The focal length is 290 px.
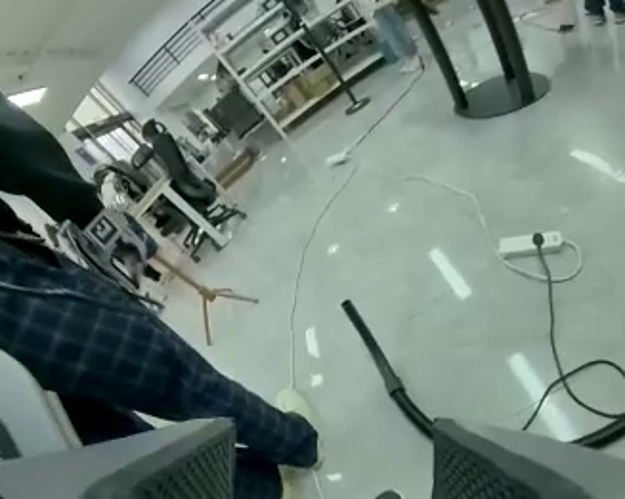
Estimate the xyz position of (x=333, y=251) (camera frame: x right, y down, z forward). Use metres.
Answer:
(0.102, 0.008, 1.420)

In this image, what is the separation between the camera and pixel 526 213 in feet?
2.778

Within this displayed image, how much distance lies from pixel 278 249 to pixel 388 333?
106.5 centimetres

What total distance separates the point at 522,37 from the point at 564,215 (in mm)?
2273

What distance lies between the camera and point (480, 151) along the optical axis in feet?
3.979

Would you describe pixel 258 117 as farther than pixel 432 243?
Yes

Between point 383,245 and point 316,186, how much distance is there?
1.045 m

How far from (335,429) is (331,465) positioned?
11.0 cm

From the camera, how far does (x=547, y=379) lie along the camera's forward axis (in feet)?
1.676

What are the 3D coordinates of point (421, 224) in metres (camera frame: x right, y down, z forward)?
(0.447, -0.108, 1.147)

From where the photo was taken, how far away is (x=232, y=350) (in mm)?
1406

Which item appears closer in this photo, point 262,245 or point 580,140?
point 580,140

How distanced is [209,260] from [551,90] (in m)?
2.742

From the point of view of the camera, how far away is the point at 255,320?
4.778 feet

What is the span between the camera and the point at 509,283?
2.415 ft

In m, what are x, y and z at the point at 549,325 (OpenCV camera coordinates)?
(0.601, 0.183, 0.585)

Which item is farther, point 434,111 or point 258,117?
point 258,117

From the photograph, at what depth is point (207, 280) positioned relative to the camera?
2274 millimetres

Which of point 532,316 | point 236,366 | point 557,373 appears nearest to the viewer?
point 557,373

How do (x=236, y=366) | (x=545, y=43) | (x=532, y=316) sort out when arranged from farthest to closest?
(x=545, y=43), (x=236, y=366), (x=532, y=316)

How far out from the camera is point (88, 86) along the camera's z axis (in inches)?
145.94

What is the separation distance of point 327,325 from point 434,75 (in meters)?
2.446

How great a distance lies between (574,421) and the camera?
41.4 cm
